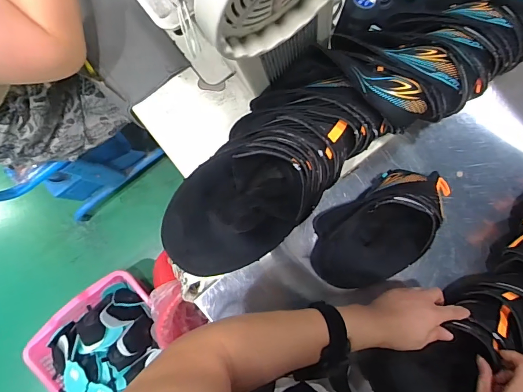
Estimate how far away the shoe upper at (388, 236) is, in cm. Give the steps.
Edges: (314, 270), (449, 186)
Real span ≈ 23.9 cm
Apparent span = √((449 − 314)² + (270 − 186)²) = 159 px
Focal length ≈ 380 px
Depth = focal length × real span ÷ apparent span = 380 × 23.9 ÷ 159 = 57.1 cm
